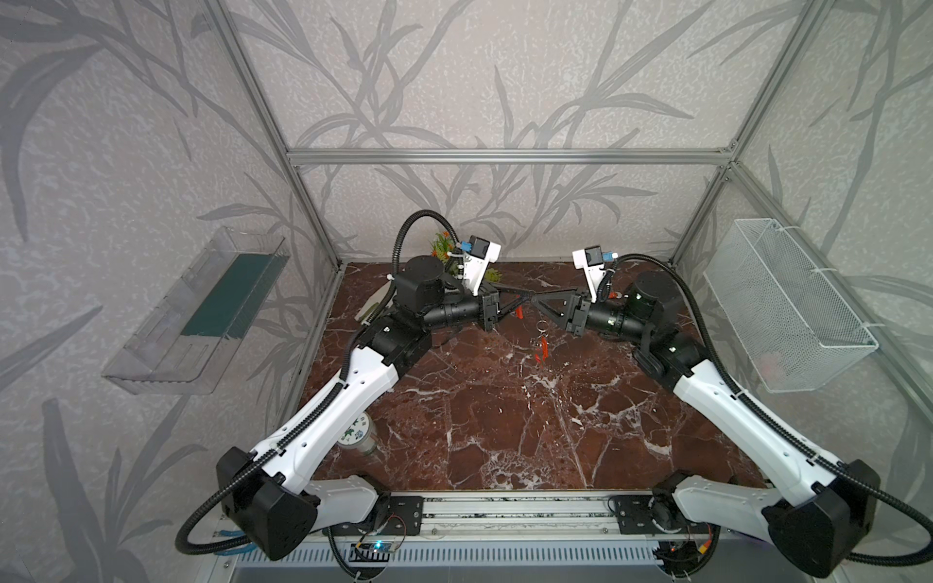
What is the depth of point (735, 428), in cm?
46.5
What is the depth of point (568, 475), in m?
0.805
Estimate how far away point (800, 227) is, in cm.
78.8
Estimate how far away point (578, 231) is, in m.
1.204
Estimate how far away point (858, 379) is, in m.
0.666
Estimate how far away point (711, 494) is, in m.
0.576
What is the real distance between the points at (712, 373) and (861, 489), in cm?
17.6
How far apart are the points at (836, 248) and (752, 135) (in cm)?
37.4
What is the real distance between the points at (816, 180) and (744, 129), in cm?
24.0
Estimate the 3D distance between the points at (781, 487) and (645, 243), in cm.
92.7
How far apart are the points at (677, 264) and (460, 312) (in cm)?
100.3
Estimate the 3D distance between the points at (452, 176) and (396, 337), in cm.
67.0
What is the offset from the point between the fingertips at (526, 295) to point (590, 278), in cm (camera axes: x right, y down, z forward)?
10.1, -2.9, -4.0
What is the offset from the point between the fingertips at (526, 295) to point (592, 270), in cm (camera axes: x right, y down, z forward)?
10.5, -4.1, -3.5
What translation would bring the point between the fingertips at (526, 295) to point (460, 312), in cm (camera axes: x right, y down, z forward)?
-11.2, 2.8, -6.1
